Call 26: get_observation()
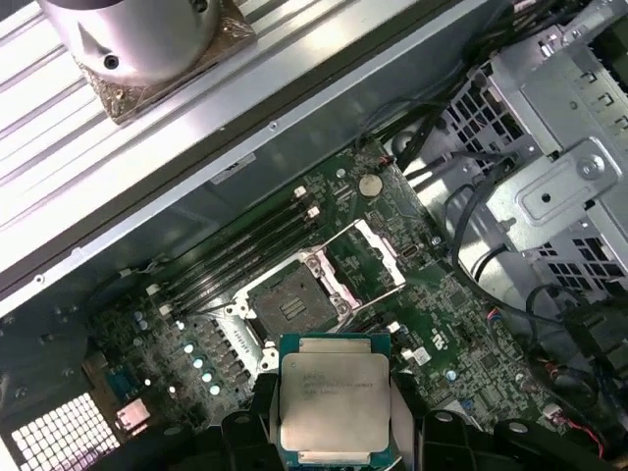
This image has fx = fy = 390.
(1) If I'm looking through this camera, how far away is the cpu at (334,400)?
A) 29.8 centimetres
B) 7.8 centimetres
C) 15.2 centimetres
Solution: C
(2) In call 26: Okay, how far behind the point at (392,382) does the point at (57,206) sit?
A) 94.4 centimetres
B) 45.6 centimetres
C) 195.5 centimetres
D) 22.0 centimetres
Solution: D
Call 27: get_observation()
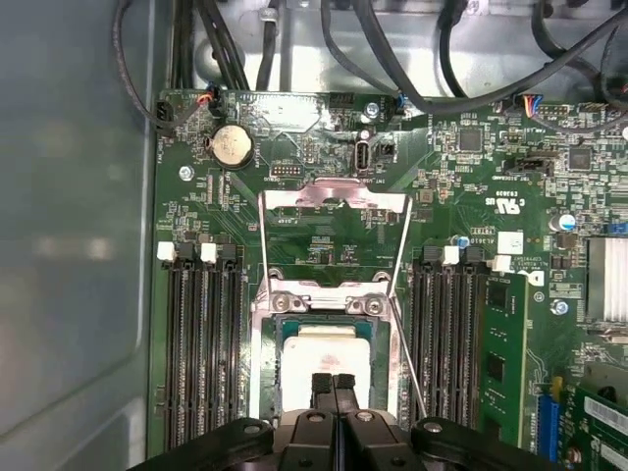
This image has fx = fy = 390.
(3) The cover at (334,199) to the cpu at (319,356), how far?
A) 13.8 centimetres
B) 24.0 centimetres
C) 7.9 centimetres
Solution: C
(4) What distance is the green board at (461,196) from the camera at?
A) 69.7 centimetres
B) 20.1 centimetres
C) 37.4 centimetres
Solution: B
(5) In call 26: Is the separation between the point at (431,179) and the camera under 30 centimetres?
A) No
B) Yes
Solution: A
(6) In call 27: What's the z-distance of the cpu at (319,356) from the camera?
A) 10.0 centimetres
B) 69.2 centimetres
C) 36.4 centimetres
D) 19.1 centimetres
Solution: D
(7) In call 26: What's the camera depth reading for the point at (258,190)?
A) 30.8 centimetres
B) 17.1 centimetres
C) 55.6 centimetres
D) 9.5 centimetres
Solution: A
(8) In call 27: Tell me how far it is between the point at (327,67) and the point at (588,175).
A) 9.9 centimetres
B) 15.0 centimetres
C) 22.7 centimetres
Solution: B
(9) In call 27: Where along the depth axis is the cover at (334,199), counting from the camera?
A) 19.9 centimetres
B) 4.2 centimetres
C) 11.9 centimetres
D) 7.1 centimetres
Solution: A
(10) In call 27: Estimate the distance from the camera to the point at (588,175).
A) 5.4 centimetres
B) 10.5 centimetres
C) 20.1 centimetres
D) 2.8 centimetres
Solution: C
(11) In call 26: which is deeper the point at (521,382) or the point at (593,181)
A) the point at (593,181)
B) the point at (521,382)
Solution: B
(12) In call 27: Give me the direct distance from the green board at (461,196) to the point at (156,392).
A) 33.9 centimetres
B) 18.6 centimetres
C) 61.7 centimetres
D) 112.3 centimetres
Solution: B
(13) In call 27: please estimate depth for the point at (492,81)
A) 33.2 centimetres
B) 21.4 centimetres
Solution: B
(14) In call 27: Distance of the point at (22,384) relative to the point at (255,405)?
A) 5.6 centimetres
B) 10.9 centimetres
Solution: B
